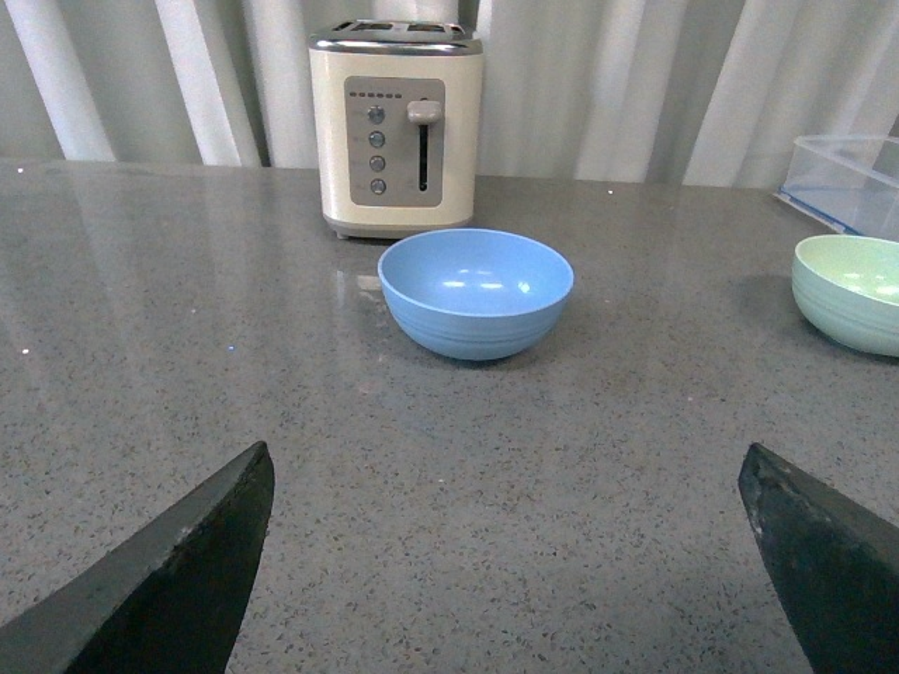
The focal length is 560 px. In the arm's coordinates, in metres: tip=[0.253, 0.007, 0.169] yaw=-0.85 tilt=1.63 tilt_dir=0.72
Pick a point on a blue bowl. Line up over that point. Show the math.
Blue bowl: at (476, 294)
Going straight down, the gripper lands: below the image
Gap right in the image ≈ 0.018 m
Gap up in the image ≈ 0.334 m
Image right, in the arm's axes = (cos(yaw), sin(yaw)) = (cos(-0.85), sin(-0.85)) = (0.660, -0.751)
Image up, in the arm's axes = (-sin(yaw), cos(yaw)) = (0.751, 0.660)
Move = gap right * image right + gap up * image up = 0.018 * (0.660, -0.751) + 0.334 * (0.751, 0.660) = (0.263, 0.207) m
New position = tip + move = (0.253, 0.007) + (0.263, 0.207) = (0.516, 0.214) m
Length of the move = sqrt(0.263^2 + 0.207^2) = 0.335 m
Lined up to begin with (within 0.02 m)? 0.335 >= 0.02, so no
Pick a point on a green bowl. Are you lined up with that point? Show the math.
Green bowl: at (850, 291)
Going straight down, the gripper lands: below the image
Gap right in the image ≈ 0.276 m
Gap up in the image ≈ 0.281 m
Image right, in the arm's axes = (cos(yaw), sin(yaw)) = (cos(-0.85), sin(-0.85)) = (0.660, -0.751)
Image up, in the arm's axes = (-sin(yaw), cos(yaw)) = (0.751, 0.660)
Move = gap right * image right + gap up * image up = 0.276 * (0.660, -0.751) + 0.281 * (0.751, 0.660) = (0.393, -0.022) m
New position = tip + move = (0.253, 0.007) + (0.393, -0.022) = (0.646, -0.015) m
Length of the move = sqrt(0.393^2 + (-0.022)^2) = 0.394 m
Lined up (within 0.02 m)? 0.394 >= 0.02, so no
